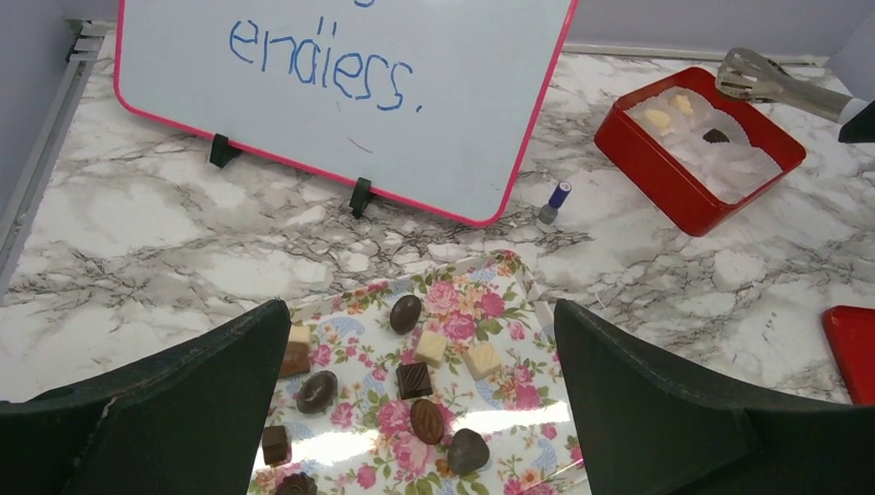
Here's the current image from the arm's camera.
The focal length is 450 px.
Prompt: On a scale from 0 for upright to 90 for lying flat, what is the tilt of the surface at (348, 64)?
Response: 41 degrees.

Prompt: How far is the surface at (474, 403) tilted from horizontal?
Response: 1 degree.

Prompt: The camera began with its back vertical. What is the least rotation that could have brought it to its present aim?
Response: 58 degrees.

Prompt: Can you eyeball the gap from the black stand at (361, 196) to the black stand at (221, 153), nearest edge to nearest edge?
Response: 135 millimetres.

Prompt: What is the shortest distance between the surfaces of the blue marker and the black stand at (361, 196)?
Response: 180 millimetres.

